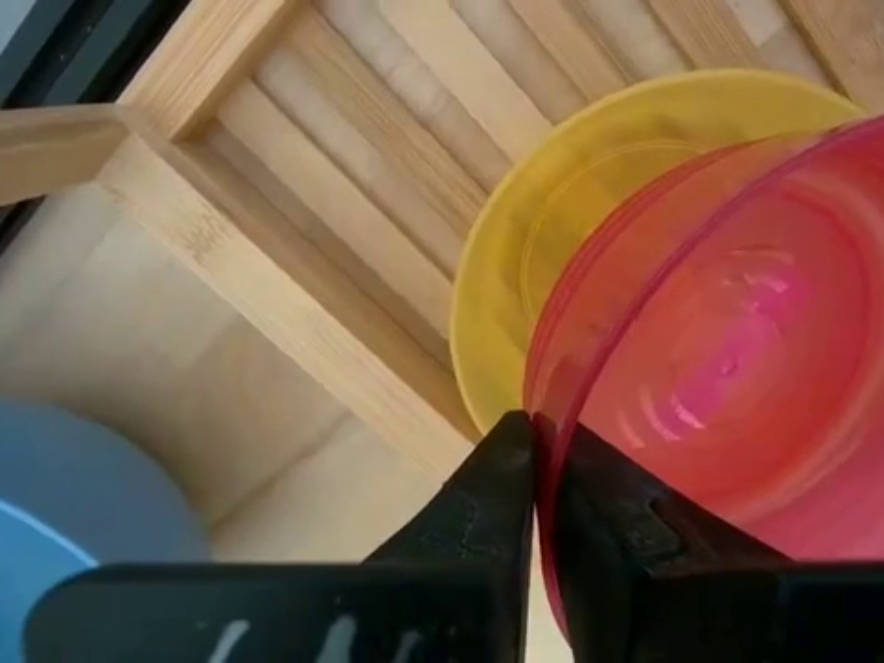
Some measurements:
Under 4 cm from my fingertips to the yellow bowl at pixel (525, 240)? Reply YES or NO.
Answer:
NO
